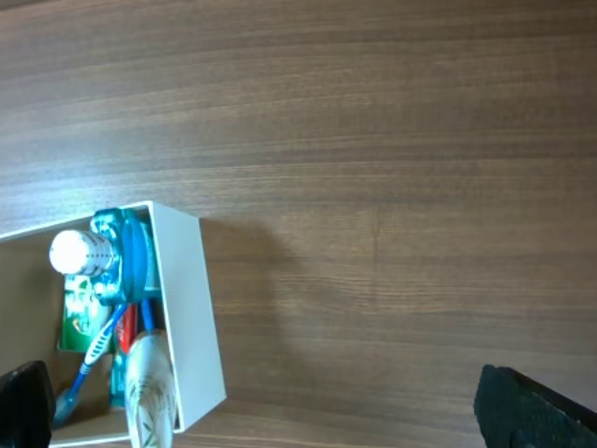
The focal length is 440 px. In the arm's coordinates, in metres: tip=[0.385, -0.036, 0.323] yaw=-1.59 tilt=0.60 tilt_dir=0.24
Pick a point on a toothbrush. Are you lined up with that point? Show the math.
Toothbrush: at (66, 402)
Where the gripper would land if it went straight down: (339, 310)
Offset right in the picture ≈ -0.281 m
Offset up in the picture ≈ -0.098 m
Picture right, in the arm's axes = (cos(yaw), sin(yaw)) = (cos(-1.59), sin(-1.59)) = (-0.019, -1.000)
Picture up, in the arm's axes = (-sin(yaw), cos(yaw)) = (1.000, -0.019)
Move = offset right * picture right + offset up * picture up = -0.281 * (-0.019, -1.000) + (-0.098) * (1.000, -0.019) = (-0.093, 0.283) m
New position = tip + move = (0.385, -0.036) + (-0.093, 0.283) = (0.292, 0.247) m
Distance to move = sqrt((-0.093)^2 + 0.283^2) = 0.298 m
Lined up (within 0.02 m)? 0.298 >= 0.02, so no
